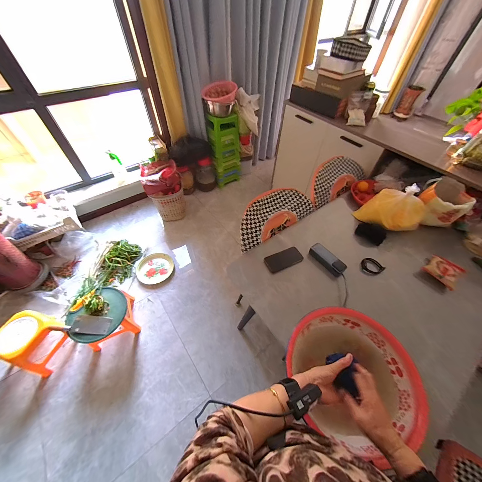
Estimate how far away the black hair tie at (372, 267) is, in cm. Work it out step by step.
Edges: (360, 267), (385, 267)
Physical size ≈ 10.6 cm
Apparent size = 385 − 360 = 25 px
Focal length ≈ 210 px
Distance = focal length × physical size / apparent size = 210 × 10.6 / 25 = 89.0 cm
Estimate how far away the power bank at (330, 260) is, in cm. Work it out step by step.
Edges: (311, 246), (343, 273)
Physical size ≈ 18.0 cm
Apparent size = √((343 − 311)² + (273 − 246)²) = 42 px
Distance = focal length × physical size / apparent size = 210 × 18.0 / 42 = 90.0 cm
